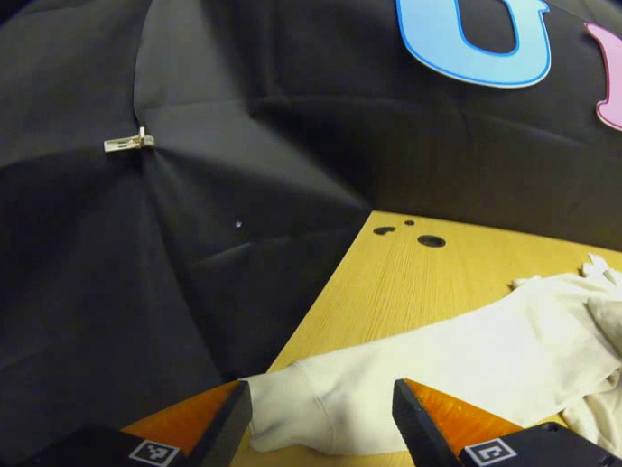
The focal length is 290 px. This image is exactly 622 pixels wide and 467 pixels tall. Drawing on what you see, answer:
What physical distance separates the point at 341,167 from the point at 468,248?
0.329m

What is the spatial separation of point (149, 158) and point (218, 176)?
0.502 feet

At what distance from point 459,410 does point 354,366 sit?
17.2 cm

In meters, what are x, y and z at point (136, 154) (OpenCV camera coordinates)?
(-0.324, -0.174, 0.454)

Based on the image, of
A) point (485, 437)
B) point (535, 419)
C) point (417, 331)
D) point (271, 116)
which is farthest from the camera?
point (271, 116)

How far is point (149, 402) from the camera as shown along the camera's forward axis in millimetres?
444

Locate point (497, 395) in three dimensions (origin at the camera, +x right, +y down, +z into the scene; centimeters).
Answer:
(17.5, 16.7, 18.7)

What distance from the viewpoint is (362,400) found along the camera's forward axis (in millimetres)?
206

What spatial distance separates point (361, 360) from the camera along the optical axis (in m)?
0.251

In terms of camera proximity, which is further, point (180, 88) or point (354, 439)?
point (180, 88)

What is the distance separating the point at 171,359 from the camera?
0.529 meters

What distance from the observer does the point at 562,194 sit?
0.450m

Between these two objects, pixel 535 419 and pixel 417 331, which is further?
pixel 417 331

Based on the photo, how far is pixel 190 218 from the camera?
561 millimetres

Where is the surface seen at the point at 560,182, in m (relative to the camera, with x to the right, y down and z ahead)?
(0.527, -0.142, 0.438)

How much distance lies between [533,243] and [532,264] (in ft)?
0.393

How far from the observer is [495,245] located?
1.642ft

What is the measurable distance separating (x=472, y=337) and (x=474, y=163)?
1.344 feet

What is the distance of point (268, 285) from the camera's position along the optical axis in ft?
2.168

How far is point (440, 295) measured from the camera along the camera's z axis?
1.166 feet

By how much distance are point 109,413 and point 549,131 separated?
1.071 metres

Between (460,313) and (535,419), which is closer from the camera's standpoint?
(535,419)

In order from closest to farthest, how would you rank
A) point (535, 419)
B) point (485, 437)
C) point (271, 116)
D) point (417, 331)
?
1. point (485, 437)
2. point (535, 419)
3. point (417, 331)
4. point (271, 116)
